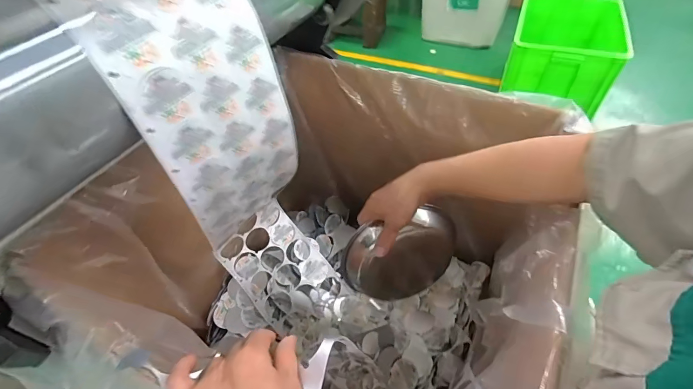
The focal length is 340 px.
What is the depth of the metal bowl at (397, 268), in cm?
57.3
